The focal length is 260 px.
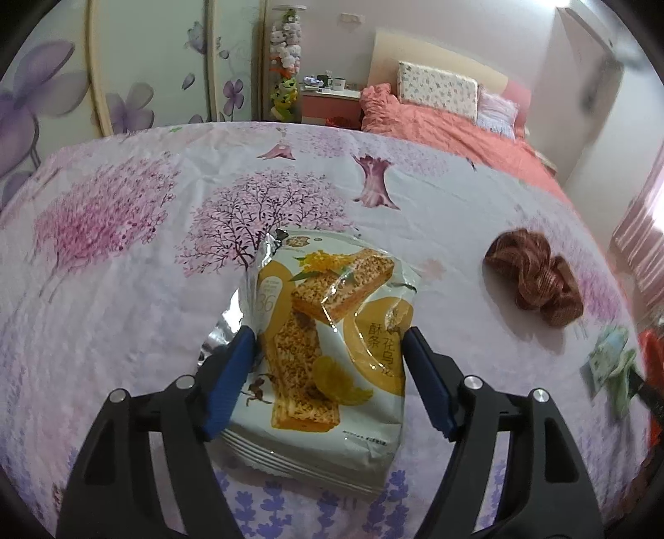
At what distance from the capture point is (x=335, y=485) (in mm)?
75

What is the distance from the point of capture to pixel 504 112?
1461 mm

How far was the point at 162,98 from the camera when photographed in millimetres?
719

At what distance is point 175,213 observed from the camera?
0.572 ft

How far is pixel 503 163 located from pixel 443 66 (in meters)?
1.018

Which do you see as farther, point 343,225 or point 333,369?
point 343,225

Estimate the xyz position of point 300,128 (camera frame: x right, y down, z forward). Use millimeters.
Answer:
(-42, -191, 302)

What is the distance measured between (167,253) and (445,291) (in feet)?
0.623

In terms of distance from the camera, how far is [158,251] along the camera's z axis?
5.88 inches

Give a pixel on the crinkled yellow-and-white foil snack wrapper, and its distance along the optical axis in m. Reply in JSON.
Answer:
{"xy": [327, 339], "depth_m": 0.100}

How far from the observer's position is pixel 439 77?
1.369m

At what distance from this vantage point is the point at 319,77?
1.564 m

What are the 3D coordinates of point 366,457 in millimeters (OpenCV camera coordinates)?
(13, 68, 75)

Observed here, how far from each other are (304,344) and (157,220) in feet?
0.529

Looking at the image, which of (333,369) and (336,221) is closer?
(333,369)

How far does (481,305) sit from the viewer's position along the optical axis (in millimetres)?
155

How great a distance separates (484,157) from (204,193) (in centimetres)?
139.9

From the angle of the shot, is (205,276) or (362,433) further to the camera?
(205,276)
